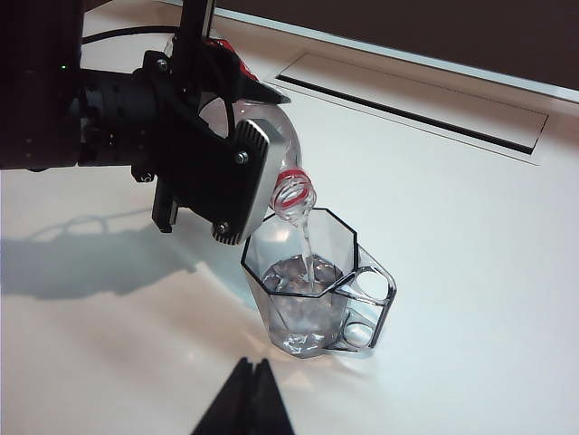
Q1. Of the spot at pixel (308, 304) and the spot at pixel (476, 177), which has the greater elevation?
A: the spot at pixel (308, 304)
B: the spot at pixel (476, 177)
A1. A: the spot at pixel (308, 304)

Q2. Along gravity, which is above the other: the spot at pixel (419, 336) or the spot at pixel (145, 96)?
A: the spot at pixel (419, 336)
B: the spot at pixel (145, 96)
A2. B: the spot at pixel (145, 96)

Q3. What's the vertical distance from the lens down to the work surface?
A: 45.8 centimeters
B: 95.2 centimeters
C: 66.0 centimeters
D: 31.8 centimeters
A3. D: 31.8 centimeters

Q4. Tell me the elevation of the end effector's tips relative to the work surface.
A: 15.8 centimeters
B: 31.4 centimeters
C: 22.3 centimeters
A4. C: 22.3 centimeters

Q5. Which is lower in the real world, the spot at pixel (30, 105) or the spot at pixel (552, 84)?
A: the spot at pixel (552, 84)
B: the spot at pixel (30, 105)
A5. A: the spot at pixel (552, 84)

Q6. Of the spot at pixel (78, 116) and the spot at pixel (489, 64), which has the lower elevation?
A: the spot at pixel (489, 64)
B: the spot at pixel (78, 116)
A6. A: the spot at pixel (489, 64)

